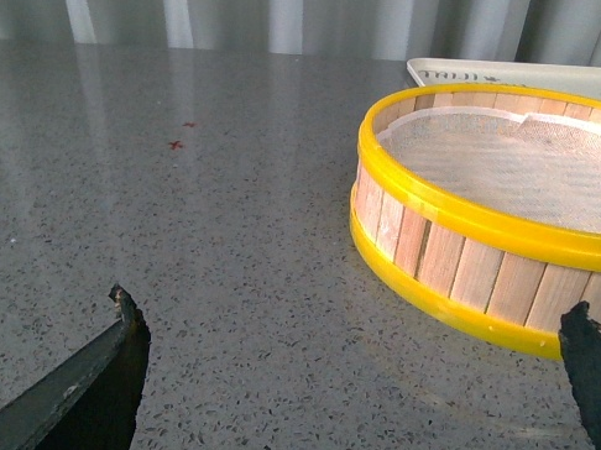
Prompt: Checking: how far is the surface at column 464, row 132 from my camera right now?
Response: Around 14.9 inches

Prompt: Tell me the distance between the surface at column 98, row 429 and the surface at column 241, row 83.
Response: Around 21.5 inches

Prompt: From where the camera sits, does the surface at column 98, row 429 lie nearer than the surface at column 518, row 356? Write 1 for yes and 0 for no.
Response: 1

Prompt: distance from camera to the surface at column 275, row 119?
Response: Around 18.8 inches

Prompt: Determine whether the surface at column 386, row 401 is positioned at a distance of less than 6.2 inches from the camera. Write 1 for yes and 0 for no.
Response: 0

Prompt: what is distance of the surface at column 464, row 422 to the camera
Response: Around 7.8 inches

